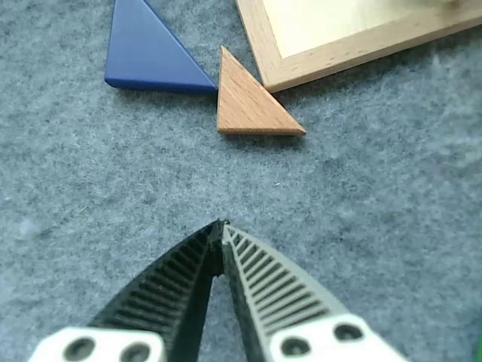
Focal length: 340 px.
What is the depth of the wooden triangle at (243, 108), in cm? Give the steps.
True size ≈ 2.3 cm
Endpoints: (220, 131), (265, 88)
Apparent size = √((265 − 220)² + (131 − 88)²) = 62 px
Depth = focal length × true size / apparent size = 340 × 2.3 / 62 = 12.6 cm
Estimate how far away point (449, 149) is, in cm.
12.7
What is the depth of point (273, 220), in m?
0.134
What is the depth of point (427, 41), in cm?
12.9
